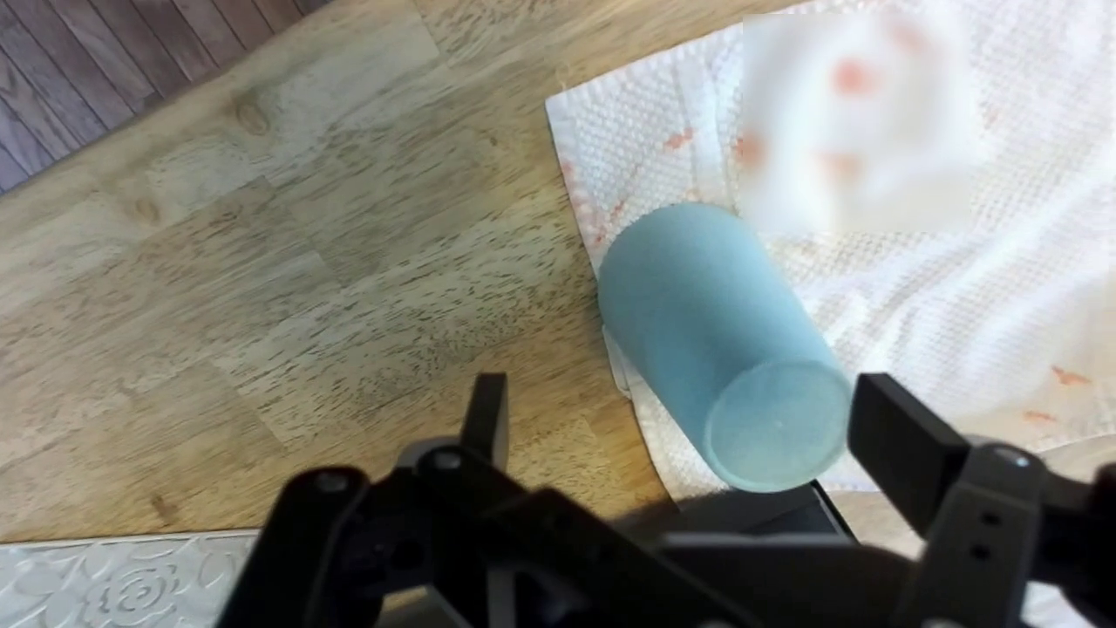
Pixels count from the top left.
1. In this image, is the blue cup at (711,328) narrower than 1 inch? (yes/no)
No
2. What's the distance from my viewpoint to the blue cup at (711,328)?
22.5 centimetres
